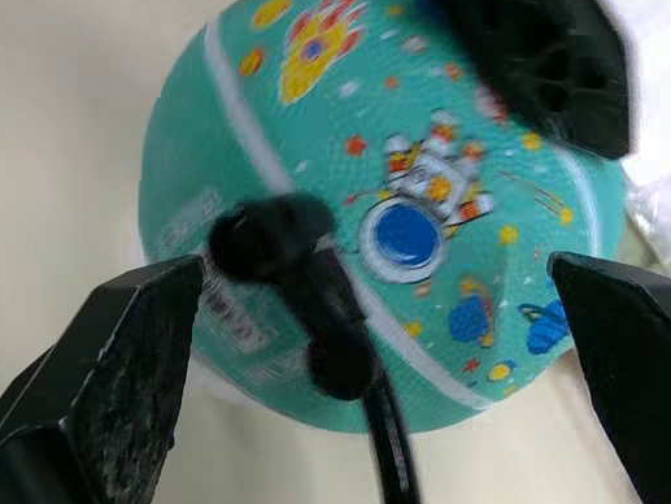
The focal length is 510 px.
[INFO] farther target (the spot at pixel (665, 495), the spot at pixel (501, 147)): The spot at pixel (501, 147)
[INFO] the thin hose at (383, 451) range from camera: 3.5 inches
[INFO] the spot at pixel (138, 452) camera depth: 2.8 inches
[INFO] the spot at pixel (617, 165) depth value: 5.3 inches
